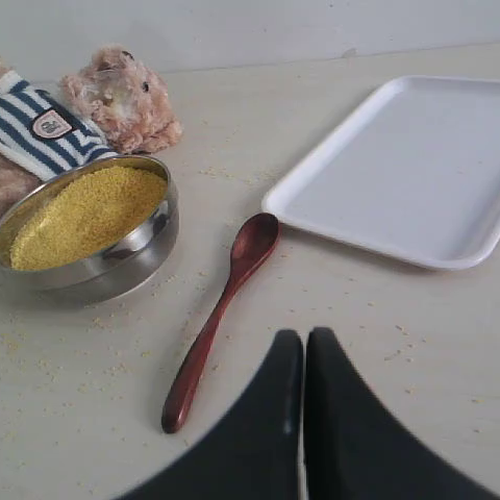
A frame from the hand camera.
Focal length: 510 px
How far forward of the tool tip is the nudged bowl spilling millet, along the tool axis?
A) 44.5 centimetres
B) 65.5 centimetres
C) 30.3 centimetres
=> C
After a 11 centimetres push forward along its pointing axis, is the end effector still shy of the metal bowl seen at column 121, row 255?
A) Yes
B) No
=> A
In the gripper's camera frame: up or down to point at the wooden spoon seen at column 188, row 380?
A) up
B) down
=> B
sideways offset the wooden spoon vs gripper
A) right: 7.0 centimetres
B) left: 7.0 centimetres
=> B
The nudged bowl spilling millet, left or right of the fingertips, and how much?
A) right: 17.7 centimetres
B) left: 17.7 centimetres
=> B
What's the approach-axis offset to the wooden spoon from the fingertips?
A) 11.6 centimetres
B) 8.2 centimetres
C) 16.2 centimetres
D) 5.9 centimetres
=> C
